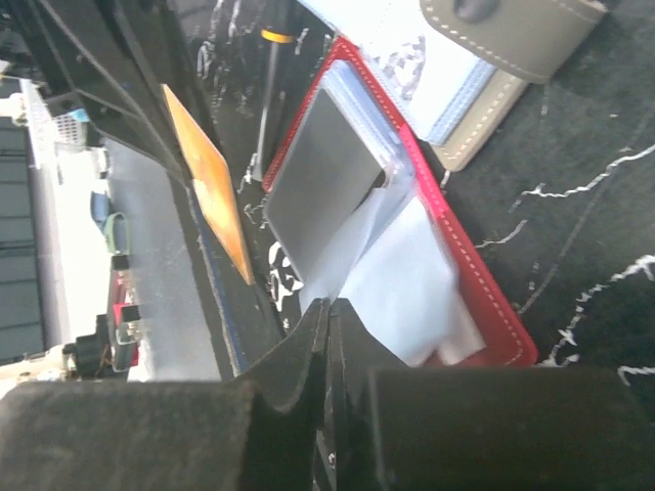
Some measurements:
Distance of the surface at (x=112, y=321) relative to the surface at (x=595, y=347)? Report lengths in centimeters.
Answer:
Around 101.3 cm
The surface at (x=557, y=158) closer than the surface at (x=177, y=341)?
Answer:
Yes
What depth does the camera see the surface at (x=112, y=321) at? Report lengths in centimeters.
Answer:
Around 96.6 cm
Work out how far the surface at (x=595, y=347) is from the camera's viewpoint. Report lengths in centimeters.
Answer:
Around 12.3 cm
